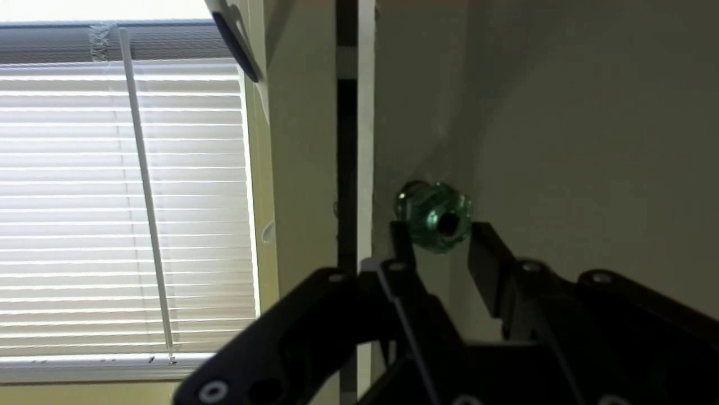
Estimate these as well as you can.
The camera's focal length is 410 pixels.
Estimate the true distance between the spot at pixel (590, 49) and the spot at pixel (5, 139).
My estimate is 706 millimetres.
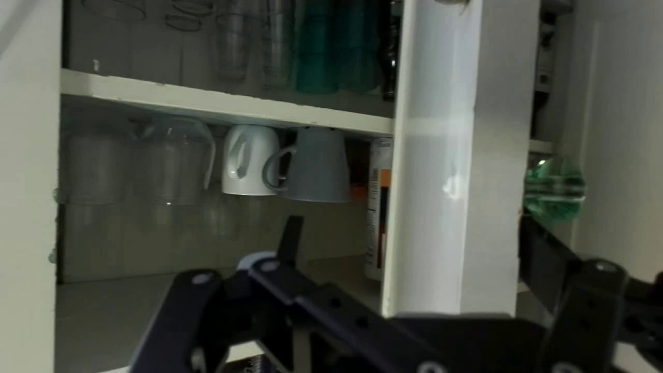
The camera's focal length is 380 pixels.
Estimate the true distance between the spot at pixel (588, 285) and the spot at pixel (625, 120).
My estimate is 692 millimetres.
